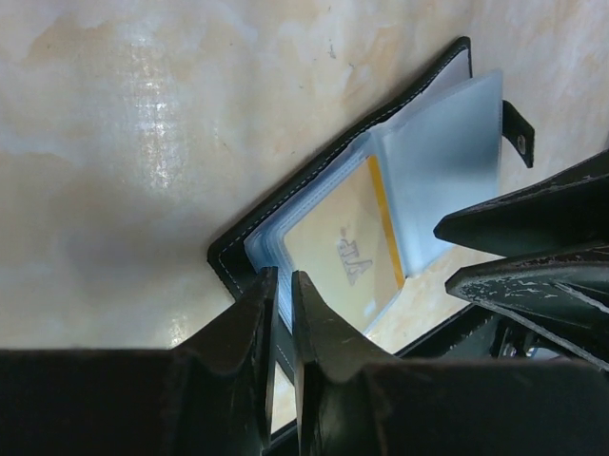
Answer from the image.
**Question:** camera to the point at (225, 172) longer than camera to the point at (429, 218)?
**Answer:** no

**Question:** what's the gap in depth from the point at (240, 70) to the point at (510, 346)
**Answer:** The depth of the point at (510, 346) exceeds that of the point at (240, 70) by 270 mm.

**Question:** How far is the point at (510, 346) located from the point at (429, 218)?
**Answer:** A straight line from the point at (510, 346) to the point at (429, 218) would be 257 mm long.

